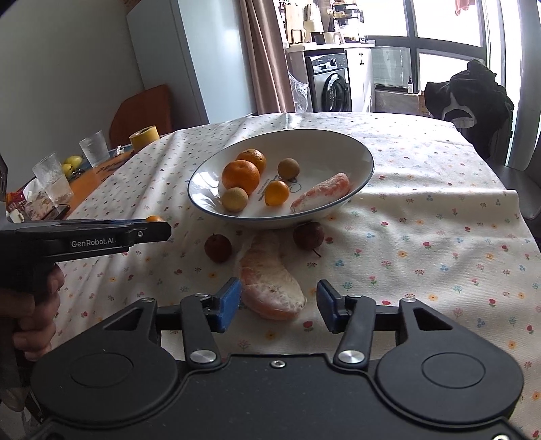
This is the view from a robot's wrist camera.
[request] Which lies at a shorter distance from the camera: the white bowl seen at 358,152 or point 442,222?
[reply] Should be point 442,222.
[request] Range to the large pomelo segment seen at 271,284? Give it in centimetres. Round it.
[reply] 17cm from the camera.
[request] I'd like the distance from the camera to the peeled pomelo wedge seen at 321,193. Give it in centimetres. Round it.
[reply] The camera is 23cm from the peeled pomelo wedge seen at 321,193.
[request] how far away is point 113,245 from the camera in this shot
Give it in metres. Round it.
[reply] Roughly 0.15m.
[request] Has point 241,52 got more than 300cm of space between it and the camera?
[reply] no
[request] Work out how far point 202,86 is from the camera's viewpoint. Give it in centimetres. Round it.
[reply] Somewhere near 98cm.
